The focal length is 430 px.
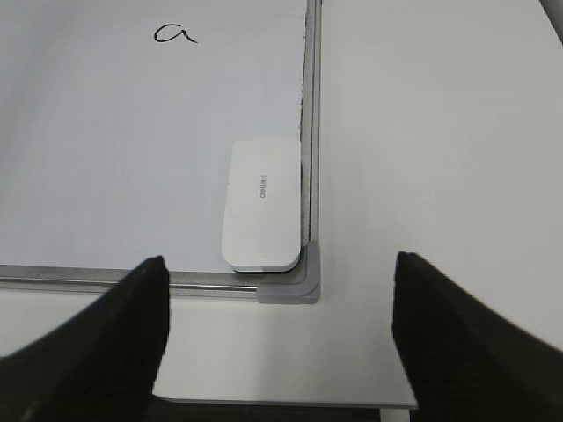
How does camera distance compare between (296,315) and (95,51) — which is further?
(95,51)

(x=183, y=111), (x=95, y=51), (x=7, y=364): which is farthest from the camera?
(x=95, y=51)

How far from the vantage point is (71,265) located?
1.180 feet

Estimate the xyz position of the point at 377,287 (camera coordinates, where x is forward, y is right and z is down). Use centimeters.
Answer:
(34.2, 7.5, 7.3)

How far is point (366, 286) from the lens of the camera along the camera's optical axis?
0.343 meters

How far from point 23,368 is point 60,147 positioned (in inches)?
16.21

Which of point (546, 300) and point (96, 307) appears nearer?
point (96, 307)

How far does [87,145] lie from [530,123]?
0.438 m

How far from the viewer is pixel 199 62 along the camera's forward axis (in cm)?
49.3

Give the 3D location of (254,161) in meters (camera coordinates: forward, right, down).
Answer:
(0.381, -0.026, -0.030)

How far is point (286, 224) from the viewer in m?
0.338

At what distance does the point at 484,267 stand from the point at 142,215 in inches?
11.41

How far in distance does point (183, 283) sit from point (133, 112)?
209 mm

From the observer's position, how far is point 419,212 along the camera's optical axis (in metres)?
0.378

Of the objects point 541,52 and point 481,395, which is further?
point 541,52

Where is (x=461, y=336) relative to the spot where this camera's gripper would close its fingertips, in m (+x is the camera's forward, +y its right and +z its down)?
(-0.038, 0.035, 0.001)

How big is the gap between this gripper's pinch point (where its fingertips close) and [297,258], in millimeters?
205

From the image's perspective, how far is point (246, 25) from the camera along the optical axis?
1.733ft

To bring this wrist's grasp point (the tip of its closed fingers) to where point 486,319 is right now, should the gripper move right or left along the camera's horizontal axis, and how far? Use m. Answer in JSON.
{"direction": "right", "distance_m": 0.041}

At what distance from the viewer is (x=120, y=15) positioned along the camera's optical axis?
0.550 metres

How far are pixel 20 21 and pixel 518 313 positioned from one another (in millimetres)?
639

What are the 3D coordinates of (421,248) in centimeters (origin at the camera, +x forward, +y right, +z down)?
(35.9, 11.5, 4.4)

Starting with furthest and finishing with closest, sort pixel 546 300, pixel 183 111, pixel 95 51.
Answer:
1. pixel 95 51
2. pixel 183 111
3. pixel 546 300

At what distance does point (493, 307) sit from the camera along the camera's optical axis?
0.329 m

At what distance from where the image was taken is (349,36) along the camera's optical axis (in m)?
0.513

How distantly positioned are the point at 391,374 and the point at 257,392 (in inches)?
3.76

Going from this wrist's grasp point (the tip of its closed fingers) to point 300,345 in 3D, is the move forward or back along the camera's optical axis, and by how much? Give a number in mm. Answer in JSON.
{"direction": "forward", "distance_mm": 199}
